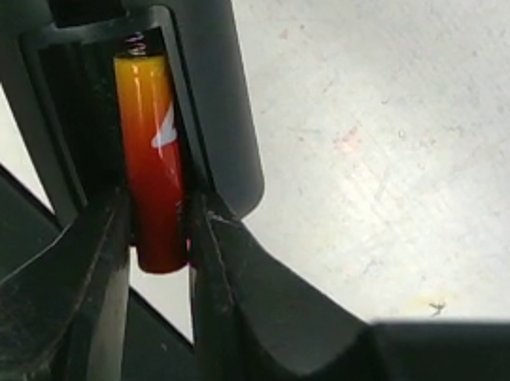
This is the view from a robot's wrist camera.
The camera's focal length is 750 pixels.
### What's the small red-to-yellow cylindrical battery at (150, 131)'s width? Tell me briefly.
The breadth of the small red-to-yellow cylindrical battery at (150, 131) is about 0.01 metres.

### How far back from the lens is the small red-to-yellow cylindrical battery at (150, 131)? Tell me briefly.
The small red-to-yellow cylindrical battery at (150, 131) lies at roughly 0.14 metres from the camera.

